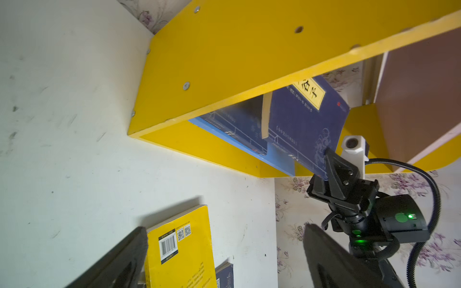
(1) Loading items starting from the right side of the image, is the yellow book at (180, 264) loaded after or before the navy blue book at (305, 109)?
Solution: after
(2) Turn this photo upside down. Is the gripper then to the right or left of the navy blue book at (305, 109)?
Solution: right
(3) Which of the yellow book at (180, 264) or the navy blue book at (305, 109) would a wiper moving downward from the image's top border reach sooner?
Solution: the navy blue book
